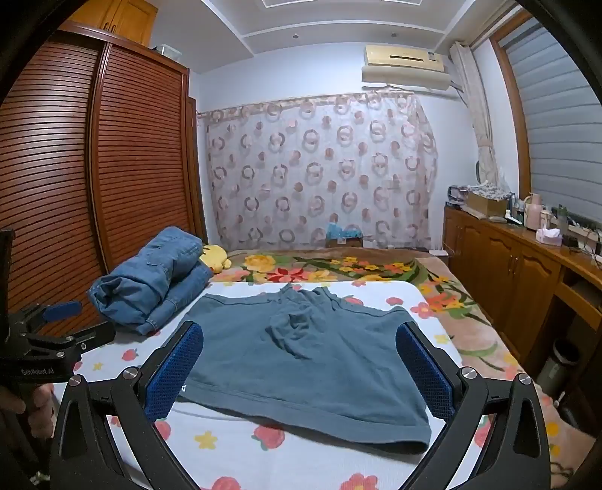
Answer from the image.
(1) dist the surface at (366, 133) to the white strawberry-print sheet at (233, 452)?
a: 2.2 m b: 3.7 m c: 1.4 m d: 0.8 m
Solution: a
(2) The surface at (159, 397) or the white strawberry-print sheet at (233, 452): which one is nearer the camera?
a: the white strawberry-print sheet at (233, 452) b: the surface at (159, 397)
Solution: b
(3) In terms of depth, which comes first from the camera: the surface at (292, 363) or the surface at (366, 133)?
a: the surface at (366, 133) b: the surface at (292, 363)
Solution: b
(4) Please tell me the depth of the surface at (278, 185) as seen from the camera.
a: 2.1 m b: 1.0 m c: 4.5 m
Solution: a
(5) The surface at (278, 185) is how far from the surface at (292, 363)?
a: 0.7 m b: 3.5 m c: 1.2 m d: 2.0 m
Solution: d
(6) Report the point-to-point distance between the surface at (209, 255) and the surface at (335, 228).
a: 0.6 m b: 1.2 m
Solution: b
